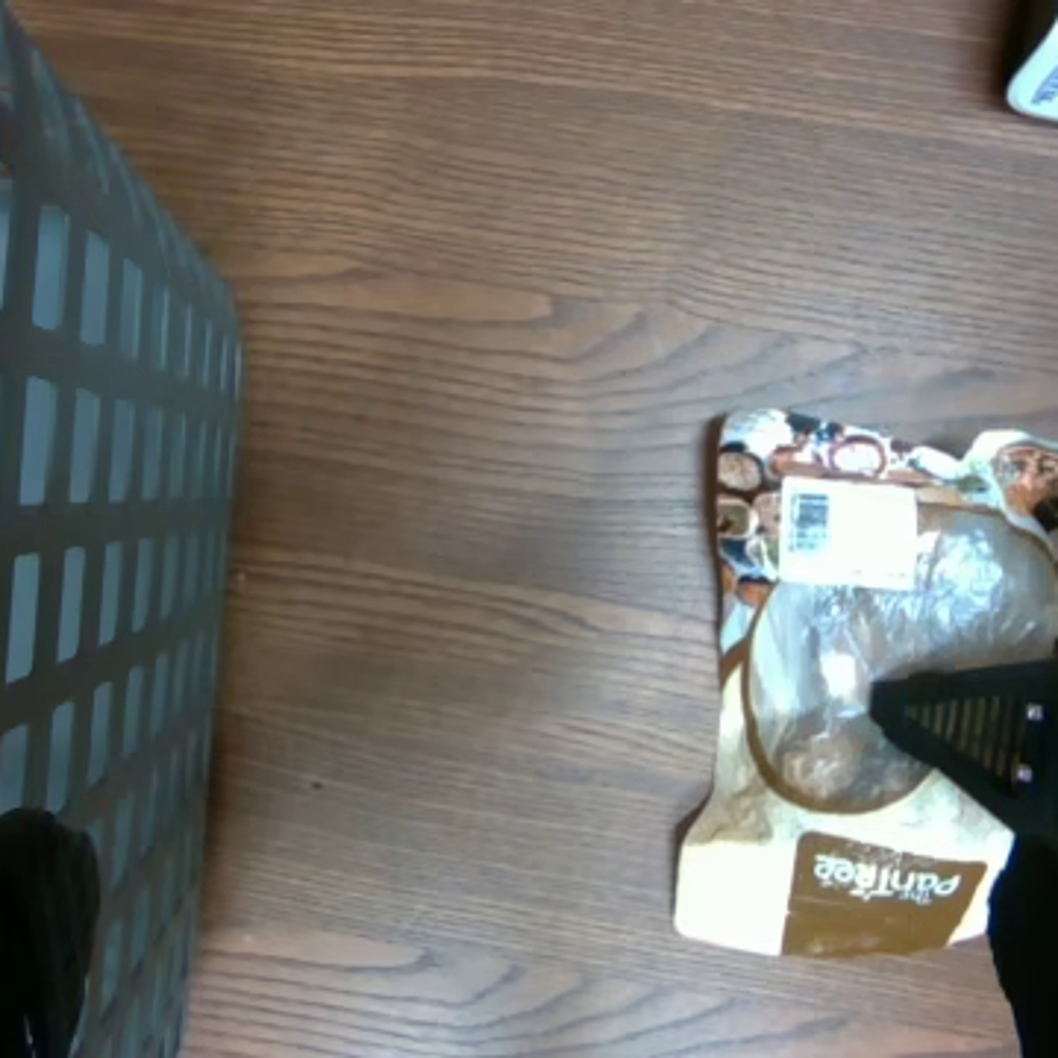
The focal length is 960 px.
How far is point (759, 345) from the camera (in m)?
0.41
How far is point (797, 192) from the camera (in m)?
0.41
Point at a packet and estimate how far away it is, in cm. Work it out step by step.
Location: (906, 553)
Edge pixels: (871, 951), (918, 448)
Size in pixels = √((918 − 871)² + (951 − 448)²) = 505 px
Physical size ≈ 21.2 cm
Distance = focal length × physical size / size in pixels = 960 × 21.2 / 505 = 40.3 cm
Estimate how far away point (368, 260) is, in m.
0.41
